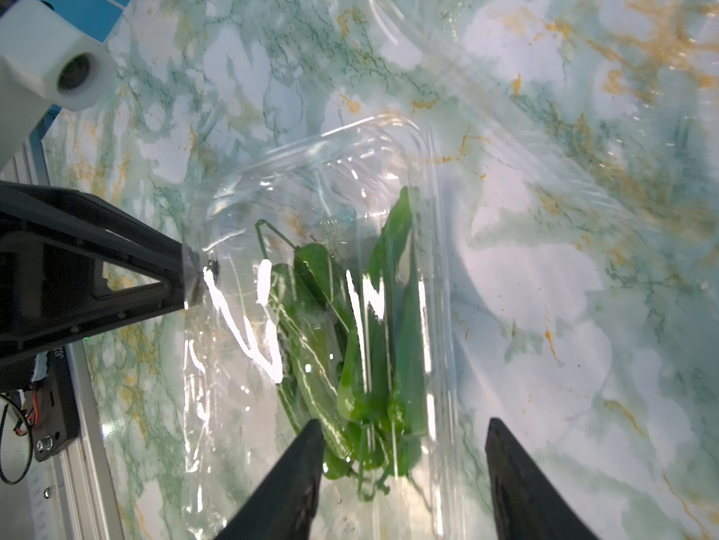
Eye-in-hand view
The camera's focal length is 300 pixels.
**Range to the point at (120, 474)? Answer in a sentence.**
The point at (120, 474) has a depth from the camera of 0.304 m.

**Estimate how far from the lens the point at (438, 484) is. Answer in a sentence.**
Along the camera's viewing axis, the point at (438, 484) is 0.155 m out.

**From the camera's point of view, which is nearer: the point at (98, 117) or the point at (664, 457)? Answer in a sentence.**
Comparing the point at (98, 117) with the point at (664, 457), the nearer to the camera is the point at (664, 457).

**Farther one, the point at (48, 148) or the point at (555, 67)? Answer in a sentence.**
Of the pair the point at (48, 148) and the point at (555, 67), the one farther out is the point at (48, 148).

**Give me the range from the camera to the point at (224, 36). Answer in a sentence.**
Along the camera's viewing axis, the point at (224, 36) is 0.253 m out.

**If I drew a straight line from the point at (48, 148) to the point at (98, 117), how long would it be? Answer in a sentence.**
As the crow flies, the point at (48, 148) to the point at (98, 117) is 0.126 m.

